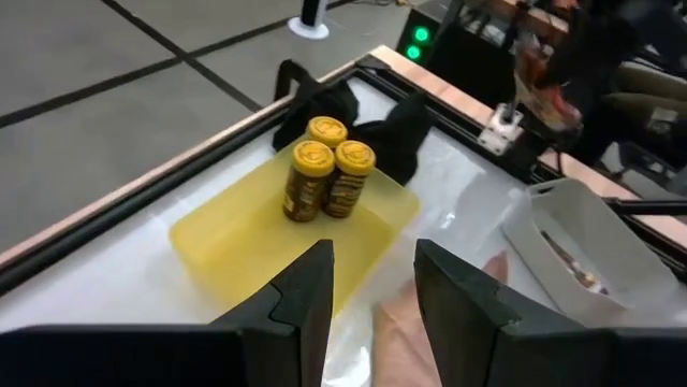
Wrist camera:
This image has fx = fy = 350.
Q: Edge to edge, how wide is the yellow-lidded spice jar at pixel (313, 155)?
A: Something like 4.6 centimetres.
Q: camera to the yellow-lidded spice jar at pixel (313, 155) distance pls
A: Its depth is about 40.1 centimetres.
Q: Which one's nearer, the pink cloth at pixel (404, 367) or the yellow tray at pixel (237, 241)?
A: The pink cloth is closer.
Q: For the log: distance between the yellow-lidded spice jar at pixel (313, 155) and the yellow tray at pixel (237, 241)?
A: I get 14.6 centimetres.
